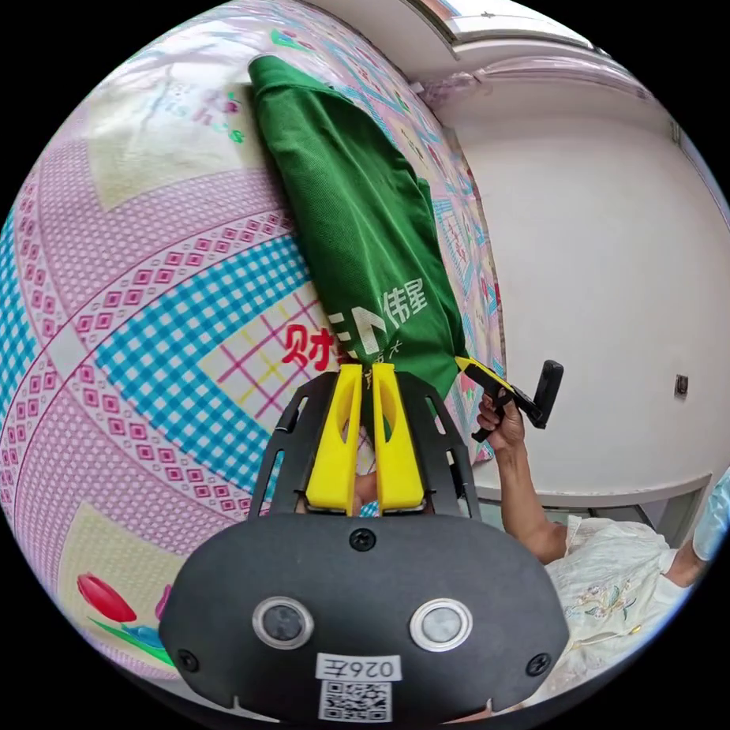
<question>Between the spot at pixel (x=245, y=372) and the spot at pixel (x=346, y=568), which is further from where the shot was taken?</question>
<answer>I think the spot at pixel (x=245, y=372).</answer>
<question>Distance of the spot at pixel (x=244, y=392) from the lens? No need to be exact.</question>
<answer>I'd estimate 109mm.</answer>
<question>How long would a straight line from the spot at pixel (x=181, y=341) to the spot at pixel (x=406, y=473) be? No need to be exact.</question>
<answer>Estimated: 115mm.</answer>
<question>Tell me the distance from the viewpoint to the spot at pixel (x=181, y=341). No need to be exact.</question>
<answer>It's about 86mm away.</answer>
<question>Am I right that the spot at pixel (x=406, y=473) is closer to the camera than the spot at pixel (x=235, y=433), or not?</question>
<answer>yes</answer>
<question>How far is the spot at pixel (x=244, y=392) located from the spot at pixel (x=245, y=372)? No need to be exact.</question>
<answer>That's roughly 11mm.</answer>
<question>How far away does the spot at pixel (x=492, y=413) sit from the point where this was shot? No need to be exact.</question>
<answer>I'd estimate 322mm.</answer>
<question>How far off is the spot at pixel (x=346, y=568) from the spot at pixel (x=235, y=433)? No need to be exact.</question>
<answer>I'd say 92mm.</answer>
